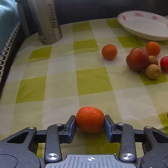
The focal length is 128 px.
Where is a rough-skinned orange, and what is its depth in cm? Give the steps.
Location: (90, 119)
Endpoints: (89, 133), (90, 106)
Apparent size = √((90 − 89)² + (133 − 106)²) = 27 px
Actual size ≈ 3.1 cm
Distance from the camera = focal length × actual size ÷ apparent size = 128 × 3.1 ÷ 27 = 14.7 cm
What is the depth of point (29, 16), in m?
0.32
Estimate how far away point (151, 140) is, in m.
0.07
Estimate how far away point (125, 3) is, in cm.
34.9
